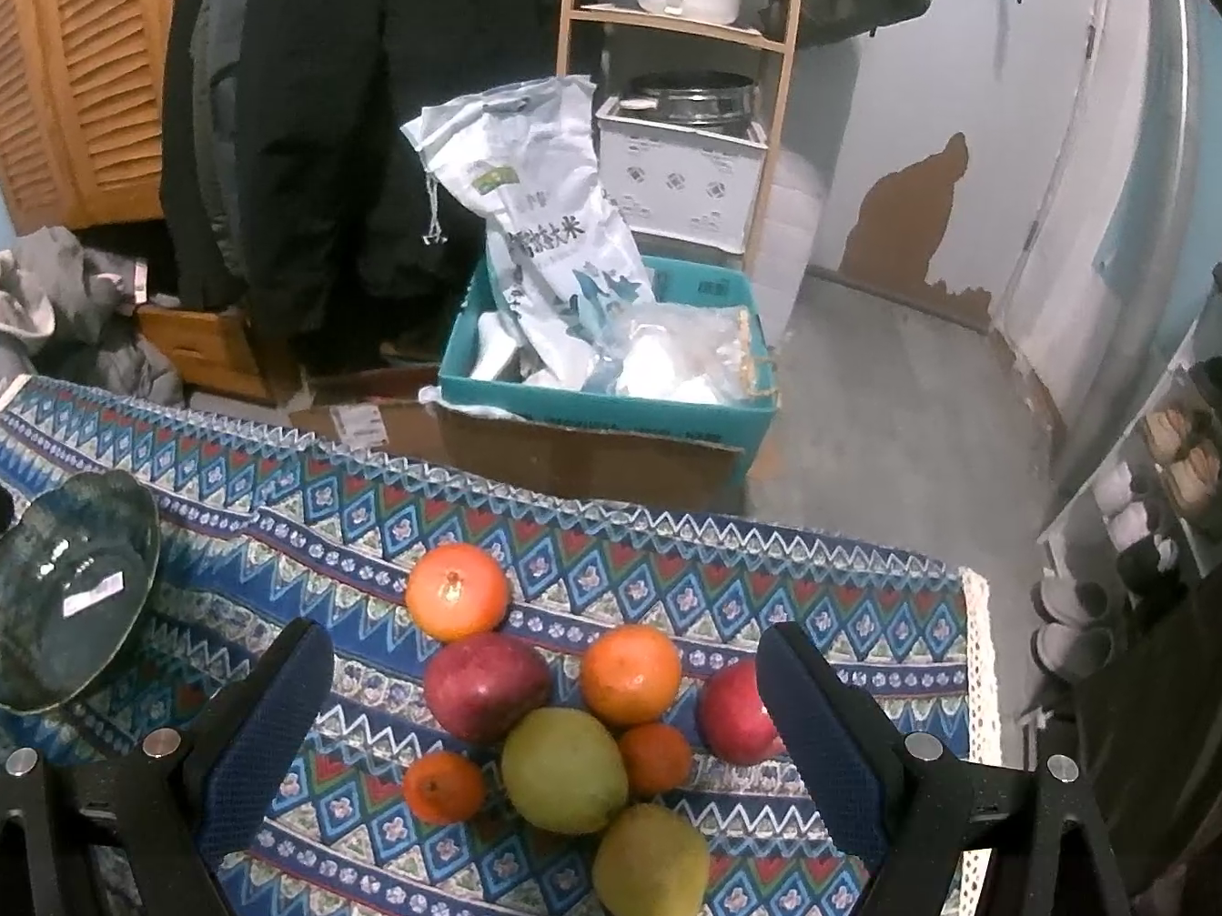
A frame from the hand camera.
### I'd like to know the width of the orange at [632, 666]. Roughly is fine. Write numbers in words.
six centimetres

### At what distance from the camera does the teal crate appear? Roughly is fine. Write numbers in words.
seventy centimetres

### How much distance separates the camera from the orange at [632, 666]? Roughly is fine. Write numbers in words.
thirty-one centimetres

